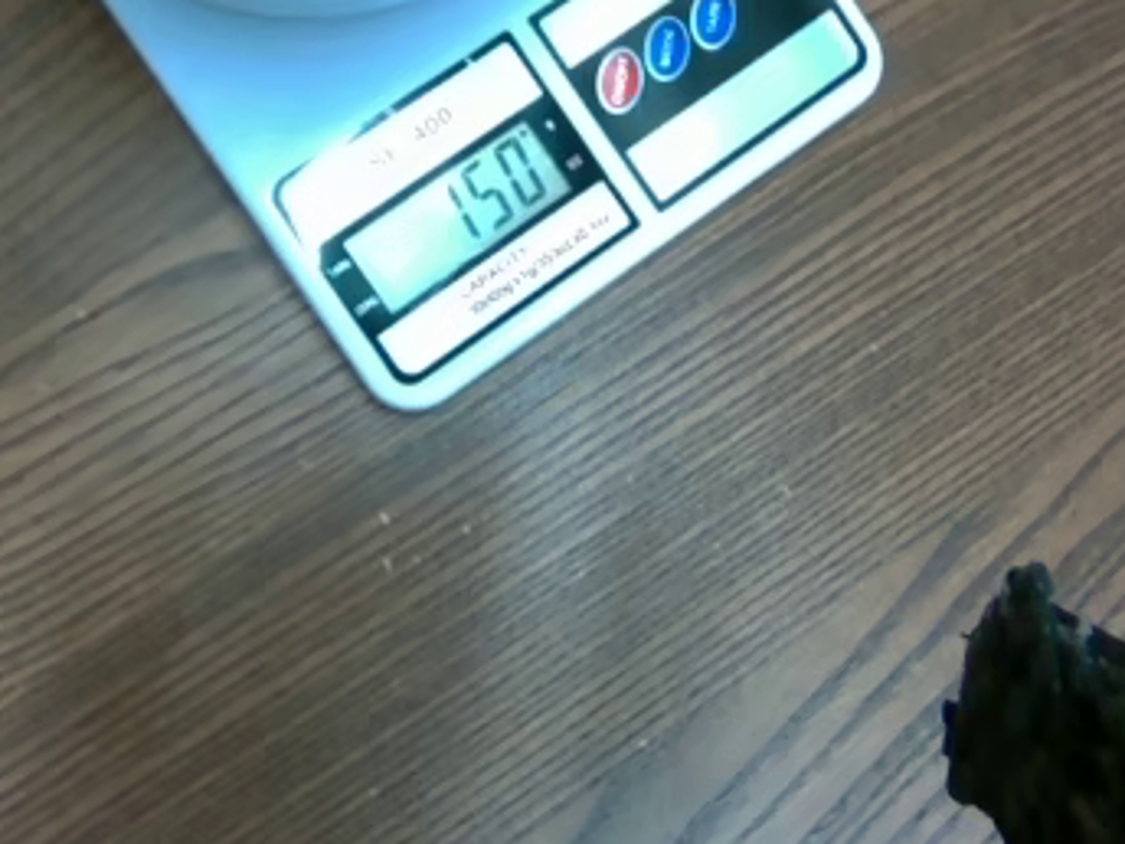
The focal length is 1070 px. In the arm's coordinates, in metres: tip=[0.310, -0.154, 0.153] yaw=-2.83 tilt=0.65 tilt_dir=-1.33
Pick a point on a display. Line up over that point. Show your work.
Display: at (508, 181)
Going straight down, the gripper lands at: (433, 535)
Gap right in the picture: about 0.015 m
Gap up in the picture: about 0.081 m
Picture right, in the arm's axes = (cos(yaw), sin(yaw)) = (cos(-2.83), sin(-2.83)) = (-0.952, -0.307)
Picture up, in the arm's axes = (-sin(yaw), cos(yaw)) = (0.307, -0.952)
Move = gap right * picture right + gap up * picture up = 0.015 * (-0.952, -0.307) + 0.081 * (0.307, -0.952) = (0.011, -0.082) m
New position = tip + move = (0.310, -0.154) + (0.011, -0.082) = (0.321, -0.236) m
Length of the move = sqrt(0.011^2 + (-0.082)^2) = 0.083 m
Lined up already (within 0.02 m)? 0.083 >= 0.02, so no
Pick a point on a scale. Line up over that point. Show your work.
Scale: at (485, 106)
Going straight down, the gripper lands at: (433, 535)
Gap right in the picture: about 0.009 m
Gap up in the picture: about 0.099 m
Picture right, in the arm's axes = (cos(yaw), sin(yaw)) = (cos(-2.83), sin(-2.83)) = (-0.952, -0.307)
Picture up, in the arm's axes = (-sin(yaw), cos(yaw)) = (0.307, -0.952)
Move = gap right * picture right + gap up * picture up = 0.009 * (-0.952, -0.307) + 0.099 * (0.307, -0.952) = (0.022, -0.097) m
New position = tip + move = (0.310, -0.154) + (0.022, -0.097) = (0.332, -0.251) m
Length of the move = sqrt(0.022^2 + (-0.097)^2) = 0.099 m
Lined up already (within 0.02 m)? 0.099 >= 0.02, so no
